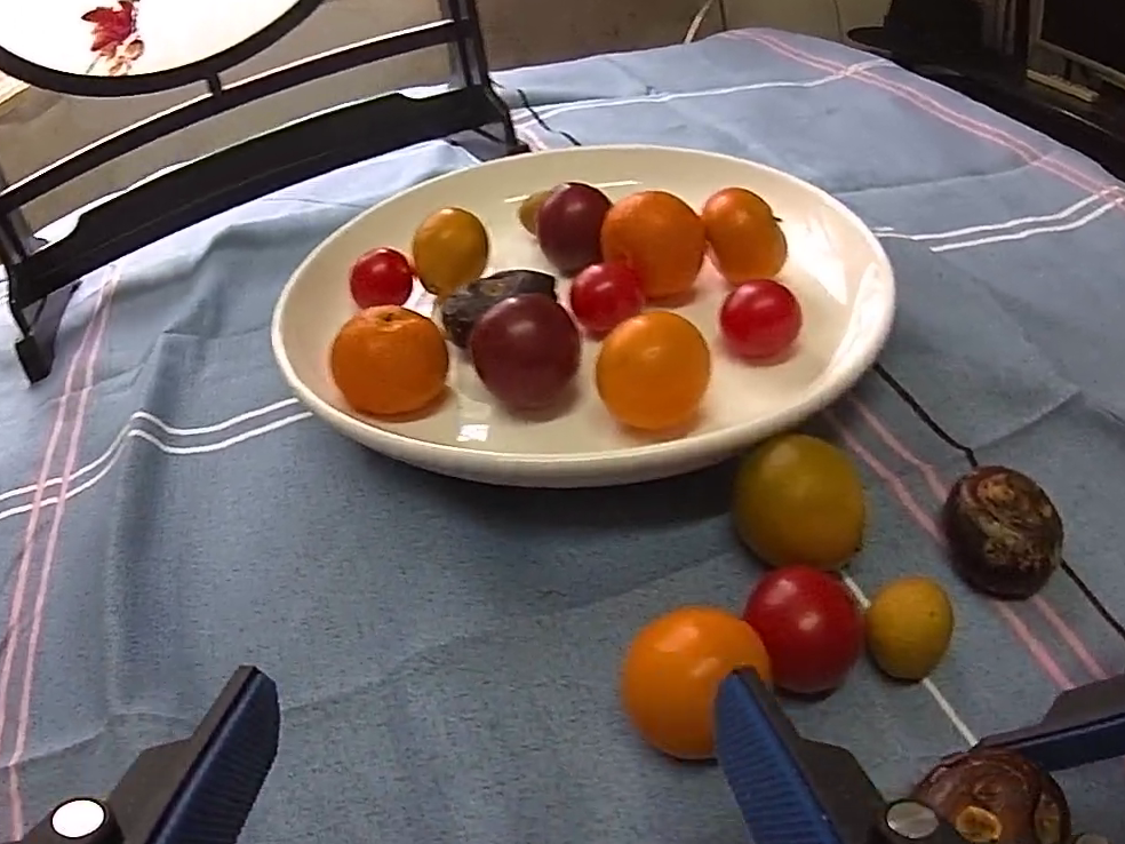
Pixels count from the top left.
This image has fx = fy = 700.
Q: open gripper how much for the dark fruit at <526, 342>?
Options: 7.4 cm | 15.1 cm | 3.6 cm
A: 3.6 cm
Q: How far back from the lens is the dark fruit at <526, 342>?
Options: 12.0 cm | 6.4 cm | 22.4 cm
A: 22.4 cm
